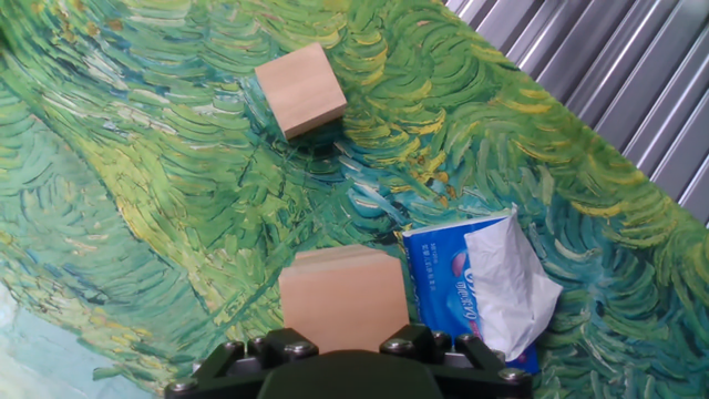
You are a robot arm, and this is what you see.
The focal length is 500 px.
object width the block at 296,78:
0.06 meters
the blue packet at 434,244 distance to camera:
0.44 meters
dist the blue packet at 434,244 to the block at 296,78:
0.19 meters
